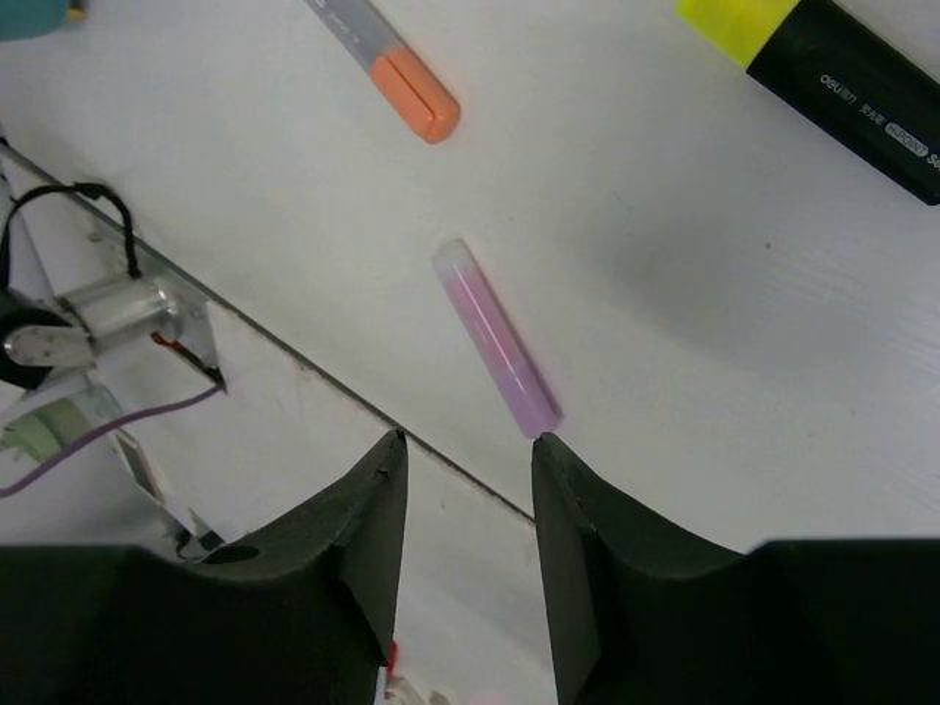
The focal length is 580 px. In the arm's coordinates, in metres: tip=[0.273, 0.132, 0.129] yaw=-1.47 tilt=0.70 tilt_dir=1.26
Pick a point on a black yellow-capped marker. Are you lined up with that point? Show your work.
Black yellow-capped marker: at (808, 50)
Going straight down, the gripper lands at: (677, 260)
Gap right in the picture ≈ 0.032 m
Gap up in the picture ≈ 0.083 m
Picture right, in the arm's axes = (cos(yaw), sin(yaw)) = (cos(-1.47), sin(-1.47)) = (0.101, -0.995)
Picture up, in the arm's axes = (-sin(yaw), cos(yaw)) = (0.995, 0.101)
Move = gap right · picture right + gap up · picture up = 0.032 · (0.101, -0.995) + 0.083 · (0.995, 0.101) = (0.086, -0.023) m
Goal = tip + move = (0.273, 0.132) + (0.086, -0.023) = (0.359, 0.109) m
Distance to move = √(0.086² + (-0.023)²) = 0.089 m
Lined up (within 0.02 m)? 0.089 ≥ 0.02, so no
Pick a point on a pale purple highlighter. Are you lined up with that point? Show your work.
Pale purple highlighter: at (510, 367)
Going straight down, the gripper lands at: (677, 260)
Gap right in the picture ≈ -0.074 m
Gap up in the picture ≈ -0.079 m
Picture right, in the arm's axes = (cos(yaw), sin(yaw)) = (cos(-1.47), sin(-1.47)) = (0.101, -0.995)
Picture up, in the arm's axes = (-sin(yaw), cos(yaw)) = (0.995, 0.101)
Move = gap right · picture right + gap up · picture up = -0.074 · (0.101, -0.995) + (-0.079) · (0.995, 0.101) = (-0.086, 0.066) m
Goal = tip + move = (0.273, 0.132) + (-0.086, 0.066) = (0.187, 0.198) m
Distance to move = √((-0.086)² + 0.066²) = 0.108 m
Lined up (within 0.02 m)? 0.108 ≥ 0.02, so no
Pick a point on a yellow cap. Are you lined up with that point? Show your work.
Yellow cap: at (739, 25)
Going straight down, the gripper lands at: (677, 260)
Gap right in the picture ≈ 0.009 m
Gap up in the picture ≈ 0.089 m
Picture right, in the arm's axes = (cos(yaw), sin(yaw)) = (cos(-1.47), sin(-1.47)) = (0.101, -0.995)
Picture up, in the arm's axes = (-sin(yaw), cos(yaw)) = (0.995, 0.101)
Move = gap right · picture right + gap up · picture up = 0.009 · (0.101, -0.995) + 0.089 · (0.995, 0.101) = (0.089, 0.000) m
Goal = tip + move = (0.273, 0.132) + (0.089, 0.000) = (0.362, 0.132) m
Distance to move = √(0.089² + 0.000²) = 0.089 m
Lined up (within 0.02 m)? 0.089 ≥ 0.02, so no
